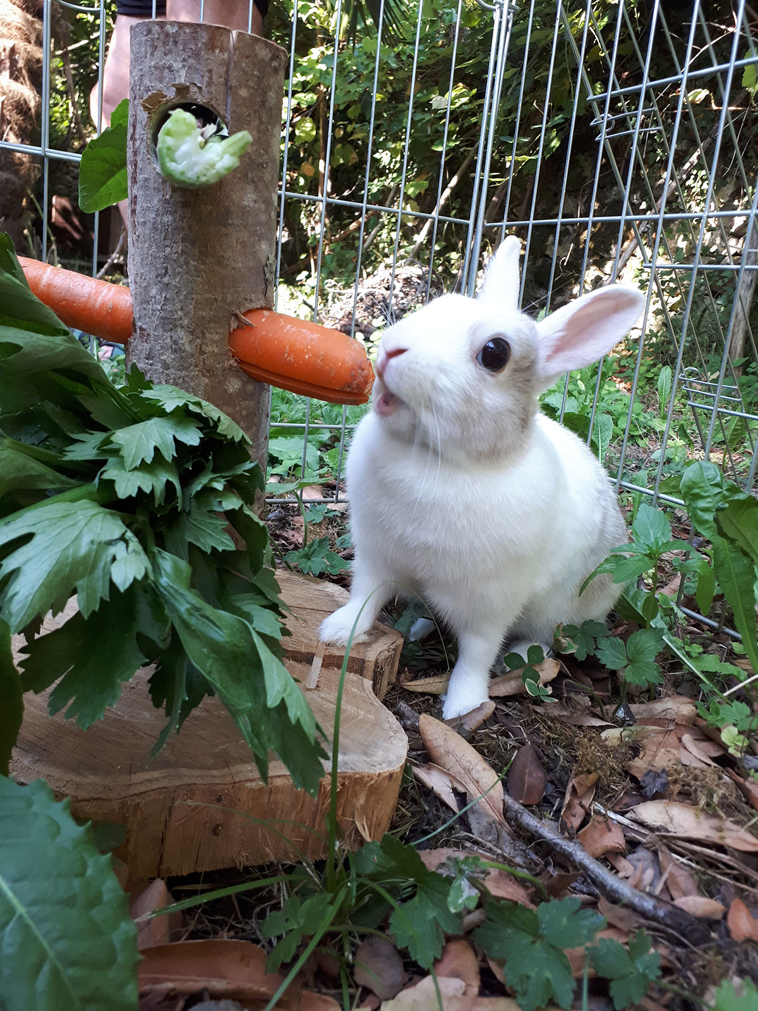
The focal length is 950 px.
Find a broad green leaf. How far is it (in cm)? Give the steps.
Pixel: (235, 672)
Endpoints: (153, 551), (314, 792)
Span in pixels = √((314 − 153)² + (792 − 551)²) = 290 px
Actual span ≈ 10.4 cm
Depth = focal length × actual span / span in pixels = 950 × 10.4 / 290 = 34.1 cm
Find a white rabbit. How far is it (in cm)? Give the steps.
Pixel: (482, 475)
Endpoints: (446, 718), (515, 237)
Span in pixels = √((515 − 446)² + (718 − 237)²) = 486 px
Actual span ≈ 26.6 cm
Depth = focal length × actual span / span in pixels = 950 × 26.6 / 486 = 52.0 cm
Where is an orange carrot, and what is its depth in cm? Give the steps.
Pixel: (249, 345)
Endpoints: (30, 284), (373, 378)
Span in pixels = √((373 − 30)² + (378 − 284)²) = 356 px
Actual span ≈ 17.8 cm
Depth = focal length × actual span / span in pixels = 950 × 17.8 / 356 = 47.5 cm
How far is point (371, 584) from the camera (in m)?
0.569
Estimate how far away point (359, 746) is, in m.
0.442
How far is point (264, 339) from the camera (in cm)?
47.4
